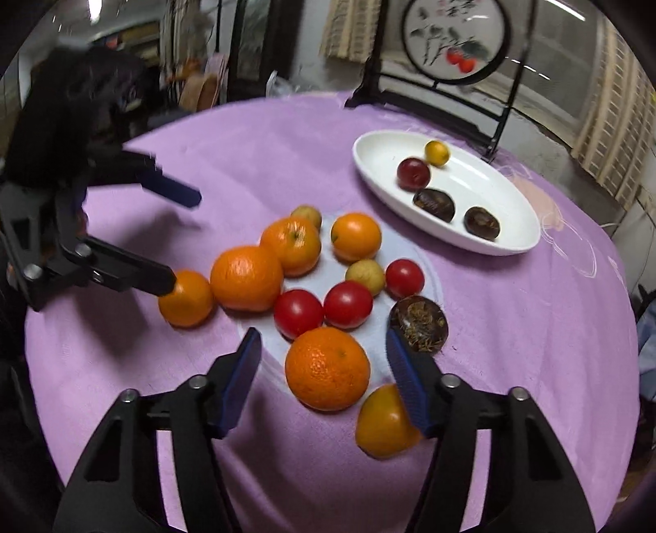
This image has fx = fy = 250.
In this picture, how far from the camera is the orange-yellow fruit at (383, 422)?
approximately 3.8 inches
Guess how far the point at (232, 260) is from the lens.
approximately 5.3 inches
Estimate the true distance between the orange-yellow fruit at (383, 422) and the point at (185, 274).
approximately 5.3 inches
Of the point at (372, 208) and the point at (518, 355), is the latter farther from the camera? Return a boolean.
false
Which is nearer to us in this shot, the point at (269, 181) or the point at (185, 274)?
the point at (185, 274)
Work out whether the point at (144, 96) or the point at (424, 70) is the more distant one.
the point at (144, 96)
